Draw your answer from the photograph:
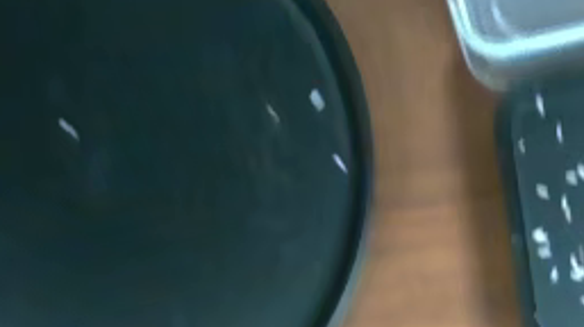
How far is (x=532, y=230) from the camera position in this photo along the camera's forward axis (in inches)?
16.02

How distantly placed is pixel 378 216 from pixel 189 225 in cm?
11.8

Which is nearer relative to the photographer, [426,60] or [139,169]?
[426,60]

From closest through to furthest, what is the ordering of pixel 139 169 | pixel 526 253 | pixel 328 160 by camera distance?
pixel 526 253, pixel 328 160, pixel 139 169

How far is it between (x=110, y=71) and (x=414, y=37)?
0.195 m

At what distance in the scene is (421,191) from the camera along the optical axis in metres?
0.429

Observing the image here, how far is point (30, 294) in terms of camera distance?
49.5cm

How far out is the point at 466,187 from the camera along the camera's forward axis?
422mm

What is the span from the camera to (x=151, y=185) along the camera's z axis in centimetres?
47.4

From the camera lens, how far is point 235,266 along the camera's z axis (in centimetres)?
45.6

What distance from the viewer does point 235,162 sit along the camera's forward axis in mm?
459

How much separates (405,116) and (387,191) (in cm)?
4.6

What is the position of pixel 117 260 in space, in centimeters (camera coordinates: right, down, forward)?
(-10.8, 6.1, 47.9)

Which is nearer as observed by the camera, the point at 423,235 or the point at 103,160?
the point at 423,235

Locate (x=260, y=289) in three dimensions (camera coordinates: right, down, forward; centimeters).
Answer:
(-1.8, 7.6, 45.1)

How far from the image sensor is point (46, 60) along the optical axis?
19.65 inches

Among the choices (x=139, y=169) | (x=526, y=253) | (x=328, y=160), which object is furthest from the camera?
(x=139, y=169)

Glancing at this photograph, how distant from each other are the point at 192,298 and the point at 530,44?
0.852 ft

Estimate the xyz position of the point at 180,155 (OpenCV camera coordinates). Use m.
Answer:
(-0.067, -0.005, 0.470)

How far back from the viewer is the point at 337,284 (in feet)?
1.421

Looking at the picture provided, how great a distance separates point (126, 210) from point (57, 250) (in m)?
0.054

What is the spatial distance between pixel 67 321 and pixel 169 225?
0.092m
